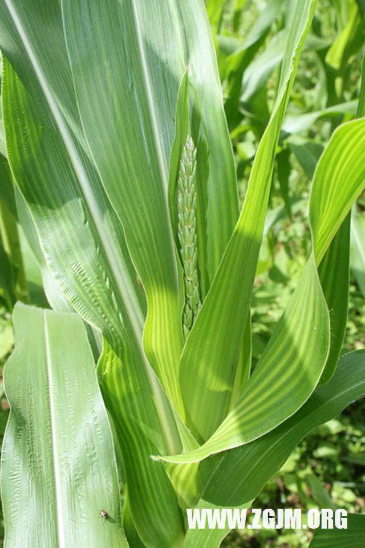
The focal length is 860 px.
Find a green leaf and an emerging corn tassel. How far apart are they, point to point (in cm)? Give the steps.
Green leaf: at (278, 371), depth ~ 73.5 cm
Emerging corn tassel: at (187, 233), depth ~ 71.6 cm
Difference across the image ~ 14.0 cm
Depth difference = 73.5 - 71.6 = 1.9 cm
Distance = sqrt(difference across the image**2 + depth difference**2) = sqrt(14.0**2 + 1.9**2) = 14.1 cm
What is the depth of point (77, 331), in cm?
84.5
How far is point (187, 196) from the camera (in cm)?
70.5
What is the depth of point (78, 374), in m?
0.809
